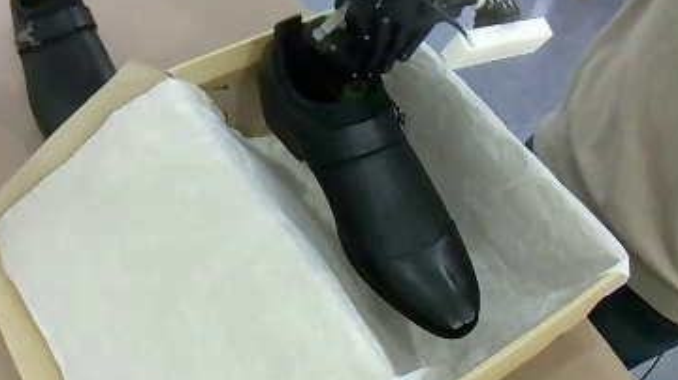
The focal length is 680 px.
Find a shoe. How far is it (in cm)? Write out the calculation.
Position in the image: (398, 236)
Edge pixels: (279, 25), (462, 335)
Apparent size = √((462 − 279)² + (335 − 25)²) = 360 px
Physical size ≈ 26.4 cm
Distance from the camera = focal length × physical size / apparent size = 680 × 26.4 / 360 = 49.9 cm
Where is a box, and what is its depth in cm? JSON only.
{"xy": [223, 72], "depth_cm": 56.3}
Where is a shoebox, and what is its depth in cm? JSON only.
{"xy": [545, 258], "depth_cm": 51.2}
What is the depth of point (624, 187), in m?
0.651
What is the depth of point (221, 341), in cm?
46.3
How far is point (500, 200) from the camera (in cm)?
53.3
